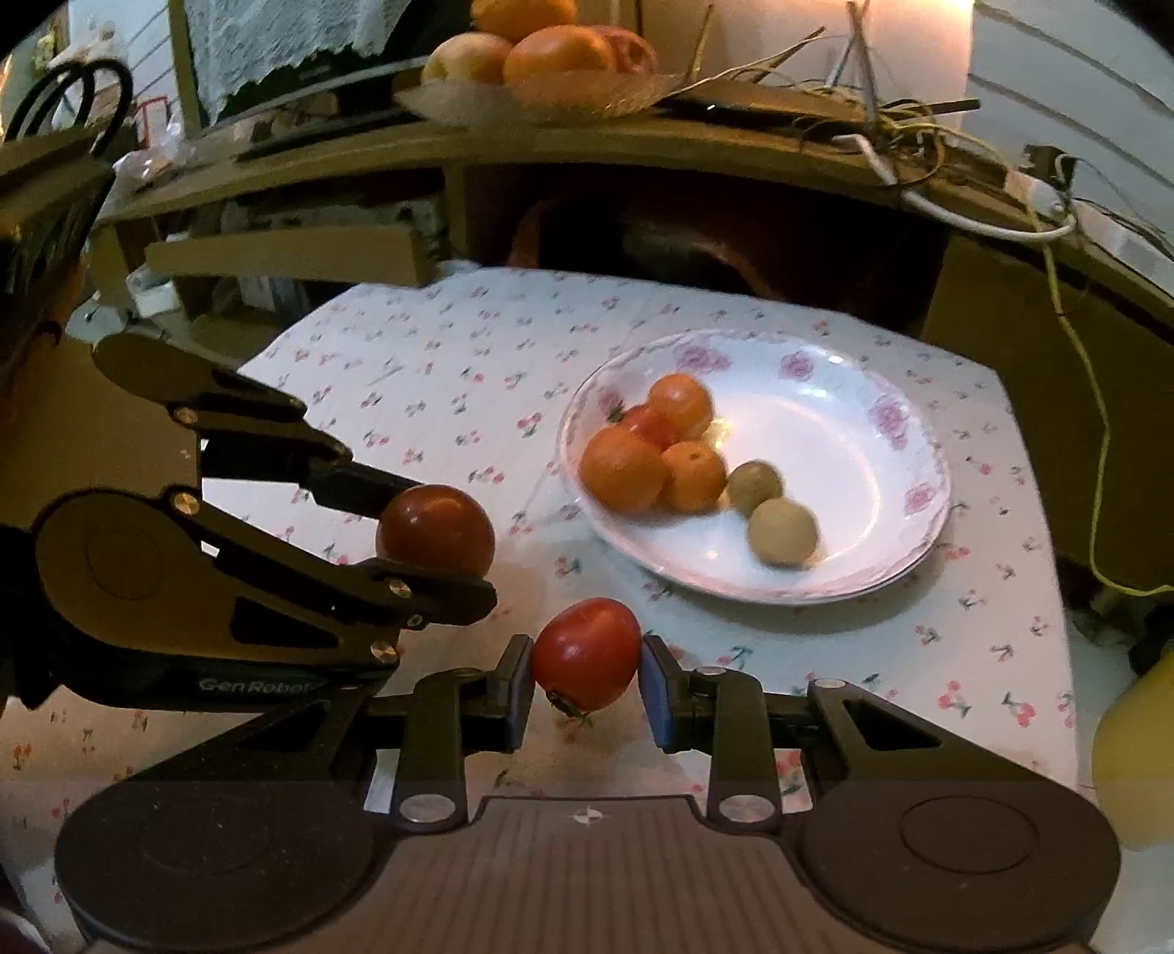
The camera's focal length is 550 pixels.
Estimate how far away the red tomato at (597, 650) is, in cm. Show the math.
Physical size ≈ 3.1 cm
Endpoints: (542, 688), (638, 622)
Apparent size = √((638 − 542)² + (688 − 622)²) = 116 px
Depth = focal length × physical size ÷ apparent size = 550 × 3.1 ÷ 116 = 14.7 cm
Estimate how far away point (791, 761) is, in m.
0.160
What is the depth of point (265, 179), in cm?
40.0
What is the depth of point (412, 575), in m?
0.147
